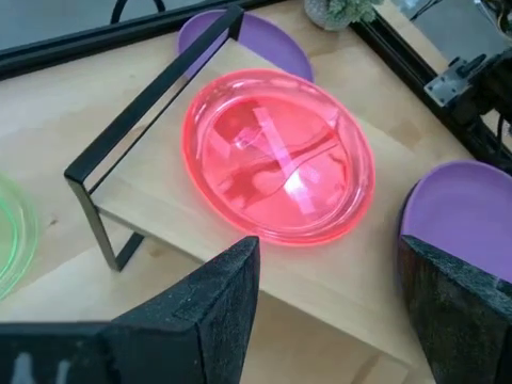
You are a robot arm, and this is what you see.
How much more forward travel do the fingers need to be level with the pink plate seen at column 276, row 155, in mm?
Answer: 179 mm
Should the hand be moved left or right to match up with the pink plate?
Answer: left
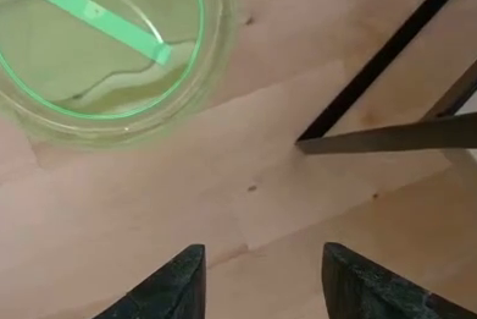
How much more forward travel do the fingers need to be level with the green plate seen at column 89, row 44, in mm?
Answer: 146 mm
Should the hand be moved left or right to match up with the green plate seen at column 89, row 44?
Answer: left
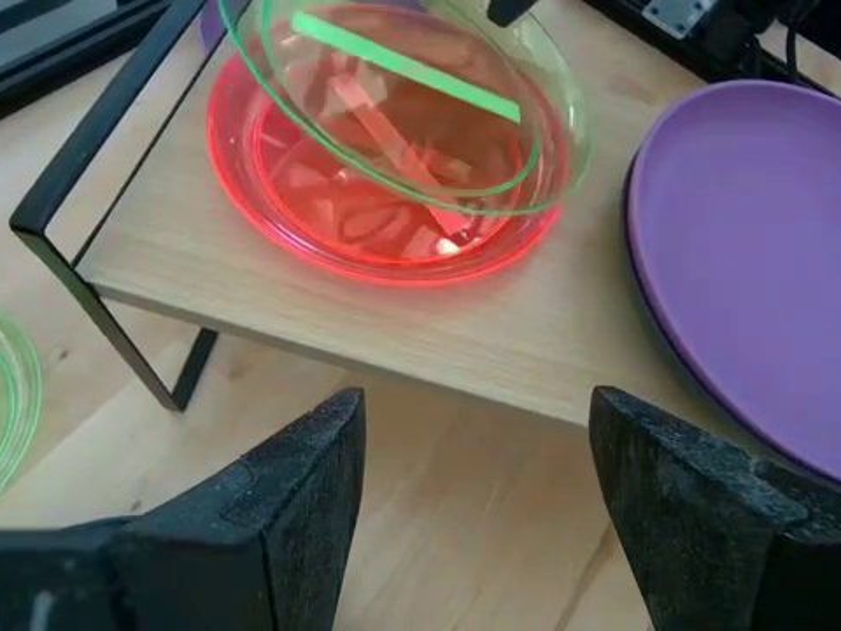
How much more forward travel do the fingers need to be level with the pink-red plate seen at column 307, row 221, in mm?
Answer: 134 mm
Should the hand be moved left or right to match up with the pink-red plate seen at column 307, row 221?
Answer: left
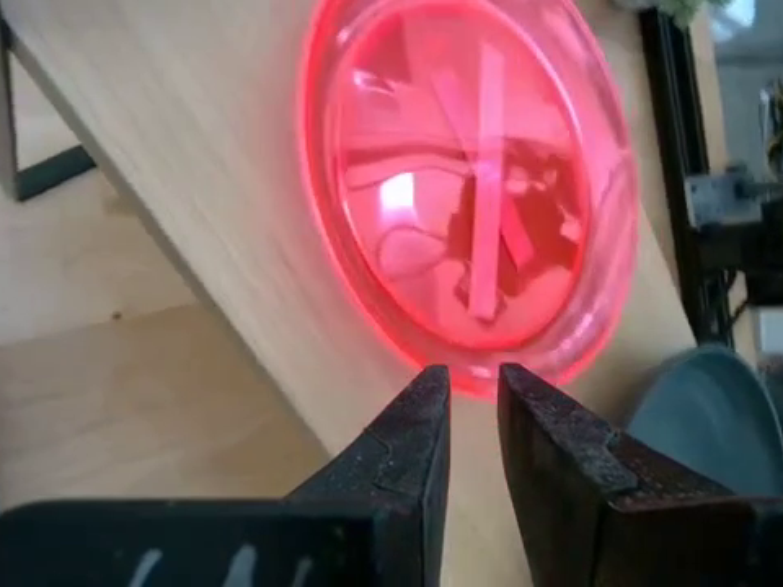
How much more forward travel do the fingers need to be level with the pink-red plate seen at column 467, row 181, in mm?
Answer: 94 mm
